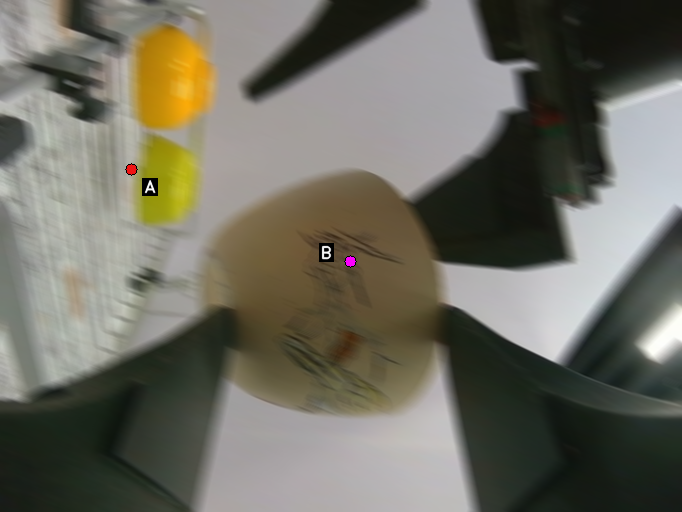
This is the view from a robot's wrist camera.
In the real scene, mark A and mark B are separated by 0.558 metres, point to point.
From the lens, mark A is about 0.594 metres away.
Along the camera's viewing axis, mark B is 0.143 metres out.
